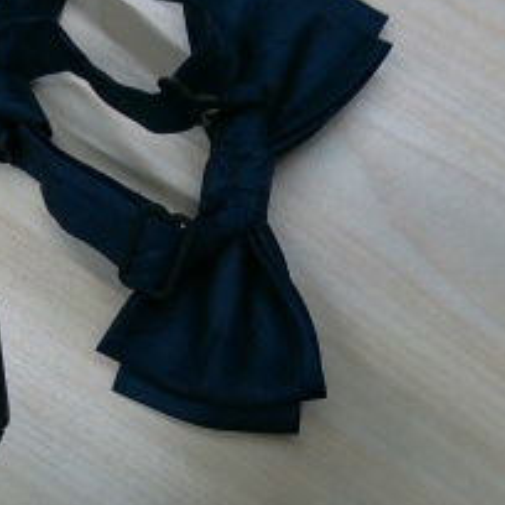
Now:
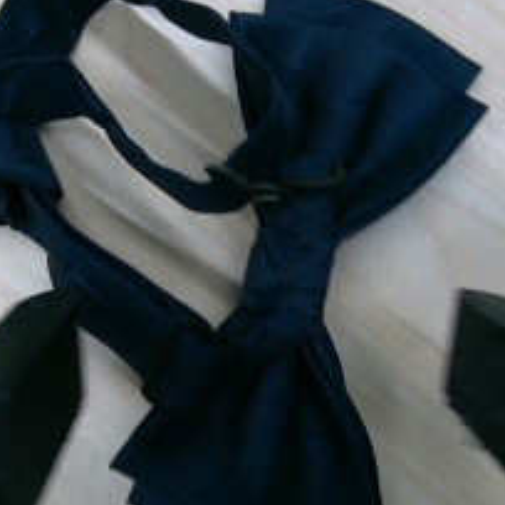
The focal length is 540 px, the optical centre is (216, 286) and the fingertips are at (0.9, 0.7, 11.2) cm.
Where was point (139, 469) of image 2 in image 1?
[121, 351]
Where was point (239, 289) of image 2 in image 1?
[197, 203]
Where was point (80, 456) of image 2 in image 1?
[71, 353]
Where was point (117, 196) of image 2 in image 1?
[97, 137]
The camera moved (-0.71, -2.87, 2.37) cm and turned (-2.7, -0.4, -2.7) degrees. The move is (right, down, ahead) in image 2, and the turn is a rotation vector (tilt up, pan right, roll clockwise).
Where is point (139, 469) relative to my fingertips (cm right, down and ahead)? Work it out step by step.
Match in image 1: (121, 351)
Lens distortion: small
With the camera's turn undone = (121, 351) rotated by (2.7, 0.4, 2.7) degrees = (123, 321)
Parallax in y = 321 − 469 = -148 px
Pixels from centre = 321 − 286 = 35 px
Depth = (focal length × move down − pixels from centre × move ahead) ÷ parallax = (540 × (-2.87) − 35 × 2.37) ÷ (-148) = (-1549.8 − 82.95) ÷ (-148) = -1632.75 ÷ (-148) = 11.0 cm
Right of the camera = (x − centre x) × depth ÷ focal length = (139 − 216) × 11.0 ÷ 540 = -1.6 cm
Down from the camera = (y − centre y) × depth ÷ focal length = (469 − 286) × 11.0 ÷ 540 = 3.7 cm
From the fingertips = (right, down, depth) − fingertips = (-1.6, 3.7, 11.0) − (0.9, 0.7, 11.2) = (-2.5, 3.0, -0.2) cm
Would the fingertips close on that exact spot? no
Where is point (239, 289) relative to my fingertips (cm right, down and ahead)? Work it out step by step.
Match in image 1: (197, 203)
Lens distortion: small
With the camera's turn undone = (197, 203) rotated by (2.7, 0.4, 2.7) degrees = (205, 176)
Parallax in y = 176 − 289 = -113 px
Pixels from centre = 176 − 286 = -110 px
Depth = (focal length × move down − pixels from centre × move ahead) ÷ parallax = (540 × (-2.87) − (-110) × 2.37) ÷ (-113) = (-1549.8 − (-260.7)) ÷ (-113) = -1289.1 ÷ (-113) = 11.4 cm
Right of the camera = (x − centre x) × depth ÷ focal length = (239 − 216) × 11.4 ÷ 540 = 0.5 cm
Down from the camera = (y − centre y) × depth ÷ focal length = (289 − 286) × 11.4 ÷ 540 = 0.1 cm
From the fingertips = (right, down, depth) − fingertips = (0.5, 0.1, 11.4) − (0.9, 0.7, 11.2) = (-0.4, -0.6, 0.2) cm
Would the fingertips close on that exact spot? yes
